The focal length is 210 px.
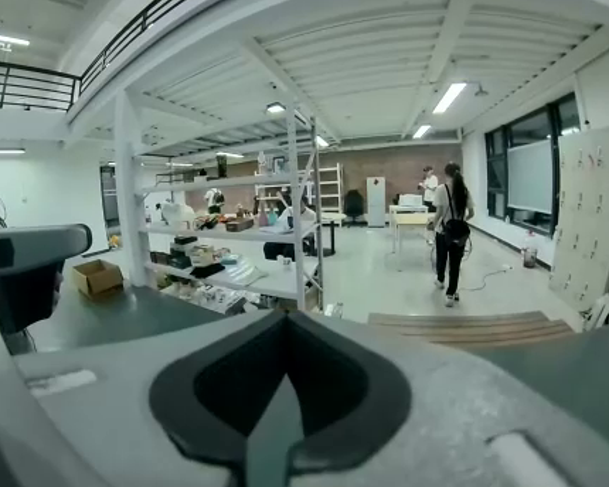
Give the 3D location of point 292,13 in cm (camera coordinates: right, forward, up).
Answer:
(-5.9, 100.7, 162.7)

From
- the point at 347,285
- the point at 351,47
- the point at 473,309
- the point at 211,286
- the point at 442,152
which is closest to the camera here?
the point at 351,47

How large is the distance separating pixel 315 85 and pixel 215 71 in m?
1.486

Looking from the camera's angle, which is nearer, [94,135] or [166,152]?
[166,152]

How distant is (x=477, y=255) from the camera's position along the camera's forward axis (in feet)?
11.514

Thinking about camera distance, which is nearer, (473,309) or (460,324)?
(460,324)

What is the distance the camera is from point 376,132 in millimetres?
5392

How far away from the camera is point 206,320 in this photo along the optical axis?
1.694 meters

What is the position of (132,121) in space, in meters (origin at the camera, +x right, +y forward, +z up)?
(-1.977, 1.761, 1.328)

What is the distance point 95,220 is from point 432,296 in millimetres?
6980

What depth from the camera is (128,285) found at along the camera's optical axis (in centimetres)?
216.7

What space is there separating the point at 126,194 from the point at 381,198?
6061 millimetres

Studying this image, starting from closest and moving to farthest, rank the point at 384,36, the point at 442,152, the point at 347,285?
the point at 384,36, the point at 347,285, the point at 442,152

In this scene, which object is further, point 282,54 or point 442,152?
point 442,152

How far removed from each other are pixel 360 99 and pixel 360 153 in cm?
273.6

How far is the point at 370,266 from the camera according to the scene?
3.583 m

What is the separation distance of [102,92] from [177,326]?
10.128 feet

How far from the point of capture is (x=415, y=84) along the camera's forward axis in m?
2.571

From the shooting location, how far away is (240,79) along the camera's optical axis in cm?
228.0

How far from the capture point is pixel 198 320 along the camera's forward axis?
1.685m

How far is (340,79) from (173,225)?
2942 mm

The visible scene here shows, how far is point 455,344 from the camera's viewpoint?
1506 millimetres

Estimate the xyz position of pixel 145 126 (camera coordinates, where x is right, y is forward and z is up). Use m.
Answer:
(-3.417, 3.443, 2.379)
